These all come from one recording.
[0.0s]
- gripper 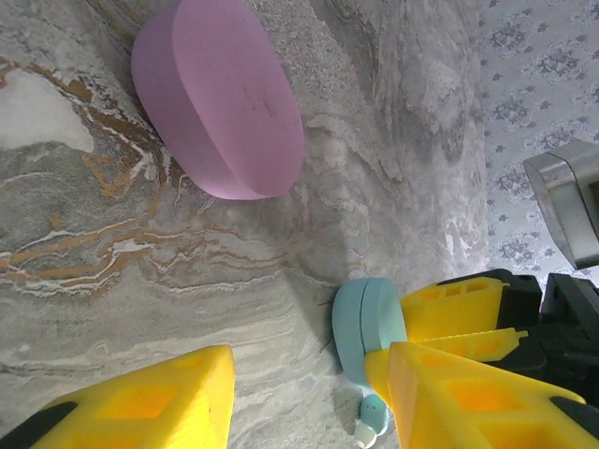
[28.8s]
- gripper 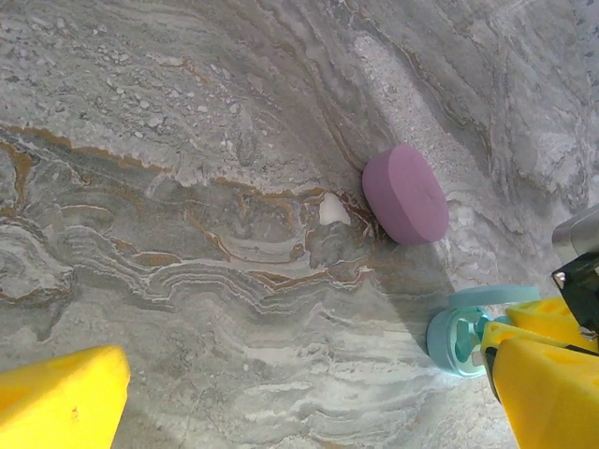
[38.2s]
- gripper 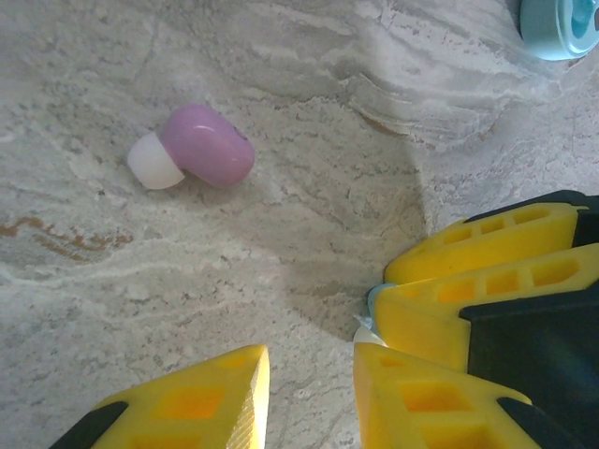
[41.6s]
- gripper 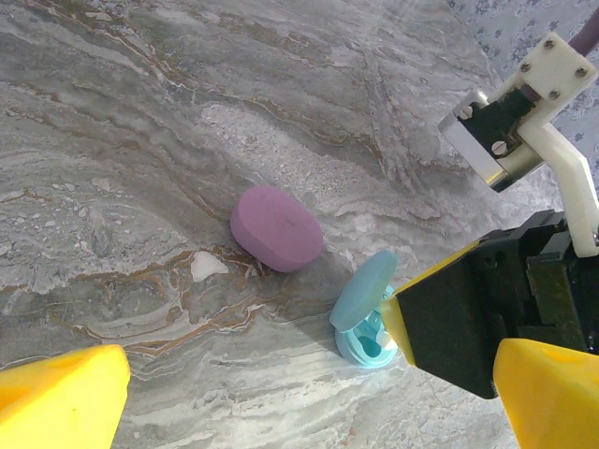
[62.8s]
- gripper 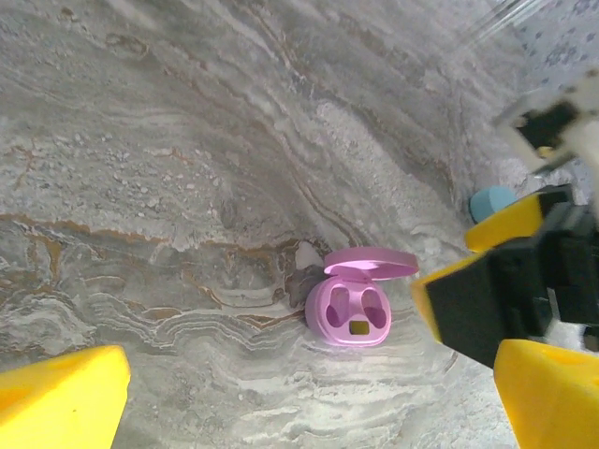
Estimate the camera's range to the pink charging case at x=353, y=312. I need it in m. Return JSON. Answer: {"estimate_m": 0.216}
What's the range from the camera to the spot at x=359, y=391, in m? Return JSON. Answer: {"estimate_m": 0.225}
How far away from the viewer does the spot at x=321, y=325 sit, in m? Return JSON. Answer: {"estimate_m": 0.203}
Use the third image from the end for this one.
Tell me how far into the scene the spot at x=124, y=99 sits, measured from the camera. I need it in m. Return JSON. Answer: {"estimate_m": 0.082}
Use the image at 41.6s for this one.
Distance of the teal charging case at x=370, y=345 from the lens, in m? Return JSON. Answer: {"estimate_m": 0.223}
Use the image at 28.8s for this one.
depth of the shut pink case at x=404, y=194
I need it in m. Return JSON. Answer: {"estimate_m": 0.195}
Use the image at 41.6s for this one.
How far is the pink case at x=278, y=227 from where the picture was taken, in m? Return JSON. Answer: {"estimate_m": 0.219}
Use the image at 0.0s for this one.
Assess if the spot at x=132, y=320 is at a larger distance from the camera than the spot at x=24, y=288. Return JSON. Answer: {"estimate": true}
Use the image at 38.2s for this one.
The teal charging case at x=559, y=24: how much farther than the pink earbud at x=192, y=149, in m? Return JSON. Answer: {"estimate_m": 0.059}
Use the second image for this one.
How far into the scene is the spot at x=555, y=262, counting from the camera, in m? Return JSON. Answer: {"estimate_m": 0.363}
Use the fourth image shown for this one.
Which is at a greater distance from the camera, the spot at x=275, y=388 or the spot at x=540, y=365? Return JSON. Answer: {"estimate": "spot at x=275, y=388"}
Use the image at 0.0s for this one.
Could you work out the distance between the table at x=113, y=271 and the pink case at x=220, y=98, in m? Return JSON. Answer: {"estimate_m": 0.053}
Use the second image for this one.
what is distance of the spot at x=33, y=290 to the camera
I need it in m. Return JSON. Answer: {"estimate_m": 0.115}
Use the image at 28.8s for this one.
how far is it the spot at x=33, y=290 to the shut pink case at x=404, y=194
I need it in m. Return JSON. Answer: {"estimate_m": 0.165}
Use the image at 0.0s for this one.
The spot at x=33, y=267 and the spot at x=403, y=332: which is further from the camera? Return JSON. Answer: {"estimate": "spot at x=403, y=332"}
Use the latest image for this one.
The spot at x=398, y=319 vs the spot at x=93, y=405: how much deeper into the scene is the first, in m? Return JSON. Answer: {"estimate_m": 0.182}
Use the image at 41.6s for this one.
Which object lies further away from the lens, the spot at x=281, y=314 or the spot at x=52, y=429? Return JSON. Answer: {"estimate": "spot at x=281, y=314"}
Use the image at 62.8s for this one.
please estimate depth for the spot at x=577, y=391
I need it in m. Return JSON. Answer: {"estimate_m": 0.066}
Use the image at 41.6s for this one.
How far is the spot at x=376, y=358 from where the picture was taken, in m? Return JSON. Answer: {"estimate_m": 0.220}
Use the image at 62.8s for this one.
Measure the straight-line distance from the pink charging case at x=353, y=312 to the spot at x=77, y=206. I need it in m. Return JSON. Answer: {"estimate_m": 0.154}
